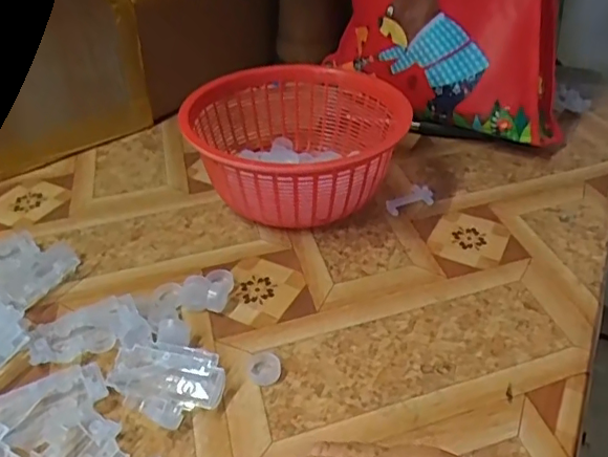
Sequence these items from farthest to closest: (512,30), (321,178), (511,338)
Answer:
(512,30) > (321,178) > (511,338)

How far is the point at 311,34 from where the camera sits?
78.6 cm

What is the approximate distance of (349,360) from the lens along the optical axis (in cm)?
38.3

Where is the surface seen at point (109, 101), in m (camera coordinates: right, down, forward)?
(-0.202, -0.132, 0.616)

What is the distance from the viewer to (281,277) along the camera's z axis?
45.2cm

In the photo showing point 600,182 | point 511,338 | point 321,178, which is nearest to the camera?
point 511,338

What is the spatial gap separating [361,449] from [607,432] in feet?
4.811

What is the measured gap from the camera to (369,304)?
427mm

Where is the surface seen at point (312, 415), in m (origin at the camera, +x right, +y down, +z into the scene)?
(0.005, 0.110, 0.348)

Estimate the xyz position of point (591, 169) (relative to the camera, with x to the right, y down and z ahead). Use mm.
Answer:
(289, -60, 597)

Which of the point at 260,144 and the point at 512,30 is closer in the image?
the point at 260,144

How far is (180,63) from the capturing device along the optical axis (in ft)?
2.859

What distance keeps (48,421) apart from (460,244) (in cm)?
32.9

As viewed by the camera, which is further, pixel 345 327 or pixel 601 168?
pixel 601 168

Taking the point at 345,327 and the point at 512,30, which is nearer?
the point at 345,327

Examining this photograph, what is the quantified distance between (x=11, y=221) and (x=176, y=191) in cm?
14.4

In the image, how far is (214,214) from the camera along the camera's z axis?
1.720 feet

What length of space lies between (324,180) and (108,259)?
0.182m

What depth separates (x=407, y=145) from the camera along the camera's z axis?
0.650 meters

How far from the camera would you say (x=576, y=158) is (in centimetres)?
62.0

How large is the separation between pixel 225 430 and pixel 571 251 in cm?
31.1

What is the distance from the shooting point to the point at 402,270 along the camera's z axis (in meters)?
0.459

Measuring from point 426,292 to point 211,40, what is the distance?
1.806 ft
